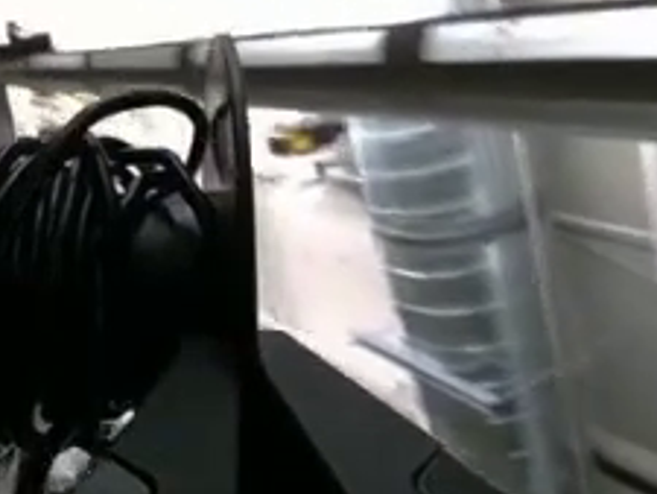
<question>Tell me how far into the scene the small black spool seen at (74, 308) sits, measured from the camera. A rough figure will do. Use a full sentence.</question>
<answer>The estimated depth of the small black spool seen at (74, 308) from the camera is 0.1 metres.</answer>
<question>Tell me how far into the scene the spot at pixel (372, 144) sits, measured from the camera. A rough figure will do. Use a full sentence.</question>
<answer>The estimated depth of the spot at pixel (372, 144) from the camera is 2.9 metres.</answer>
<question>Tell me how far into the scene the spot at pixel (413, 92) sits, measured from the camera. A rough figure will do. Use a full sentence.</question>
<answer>The estimated depth of the spot at pixel (413, 92) from the camera is 2.0 metres.</answer>
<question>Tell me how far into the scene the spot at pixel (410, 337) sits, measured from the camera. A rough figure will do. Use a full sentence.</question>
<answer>The estimated depth of the spot at pixel (410, 337) from the camera is 3.1 metres.</answer>
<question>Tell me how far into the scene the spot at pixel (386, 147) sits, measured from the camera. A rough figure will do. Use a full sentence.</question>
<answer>The estimated depth of the spot at pixel (386, 147) from the camera is 2.9 metres.</answer>
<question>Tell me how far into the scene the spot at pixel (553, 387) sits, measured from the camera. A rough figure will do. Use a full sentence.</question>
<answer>The estimated depth of the spot at pixel (553, 387) from the camera is 3.0 metres.</answer>
